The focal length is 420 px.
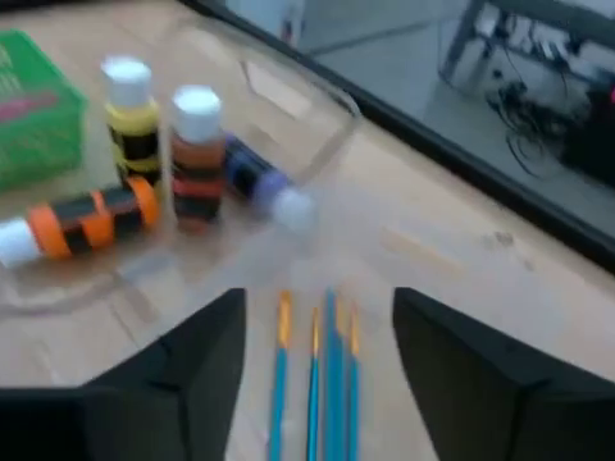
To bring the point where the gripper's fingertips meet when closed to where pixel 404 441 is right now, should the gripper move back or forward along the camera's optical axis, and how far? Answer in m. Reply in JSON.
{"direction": "forward", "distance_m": 0.122}

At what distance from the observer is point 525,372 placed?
2.55 inches

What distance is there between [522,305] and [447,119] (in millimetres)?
2189

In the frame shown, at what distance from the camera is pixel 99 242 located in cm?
26.6

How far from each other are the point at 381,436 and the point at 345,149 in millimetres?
269

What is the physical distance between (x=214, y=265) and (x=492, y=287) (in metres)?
0.209

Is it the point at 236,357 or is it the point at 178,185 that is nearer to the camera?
the point at 236,357

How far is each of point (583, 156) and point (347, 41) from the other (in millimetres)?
1569

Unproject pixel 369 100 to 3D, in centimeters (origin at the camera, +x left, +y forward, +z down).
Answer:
(-6.7, 46.1, -14.3)

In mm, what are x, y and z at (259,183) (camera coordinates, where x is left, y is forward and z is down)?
(36, 306, -35)

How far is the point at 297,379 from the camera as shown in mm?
243

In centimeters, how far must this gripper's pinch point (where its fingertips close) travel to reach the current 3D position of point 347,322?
17.4

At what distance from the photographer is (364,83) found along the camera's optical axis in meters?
2.419

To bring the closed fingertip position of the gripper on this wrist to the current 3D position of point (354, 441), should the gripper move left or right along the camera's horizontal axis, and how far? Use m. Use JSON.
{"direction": "right", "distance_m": 0.022}

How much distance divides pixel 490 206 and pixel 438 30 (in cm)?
333.2

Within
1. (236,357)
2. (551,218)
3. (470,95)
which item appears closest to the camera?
(236,357)

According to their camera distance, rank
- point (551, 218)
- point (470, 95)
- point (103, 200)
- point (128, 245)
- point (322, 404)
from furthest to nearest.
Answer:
point (470, 95)
point (551, 218)
point (128, 245)
point (103, 200)
point (322, 404)

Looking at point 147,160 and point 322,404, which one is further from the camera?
point 147,160

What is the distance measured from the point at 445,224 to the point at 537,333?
0.109 metres

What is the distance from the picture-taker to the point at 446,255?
0.338m

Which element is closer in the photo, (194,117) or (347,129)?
(194,117)

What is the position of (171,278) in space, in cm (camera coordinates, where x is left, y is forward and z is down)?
(9.3, 27.5, 3.3)

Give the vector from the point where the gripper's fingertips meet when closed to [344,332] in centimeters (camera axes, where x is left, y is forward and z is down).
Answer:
(-2.0, 16.1, 4.7)

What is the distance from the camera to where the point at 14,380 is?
211 mm

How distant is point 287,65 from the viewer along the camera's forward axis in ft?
1.682

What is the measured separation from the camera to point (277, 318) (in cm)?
26.9

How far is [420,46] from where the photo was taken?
2.961 metres
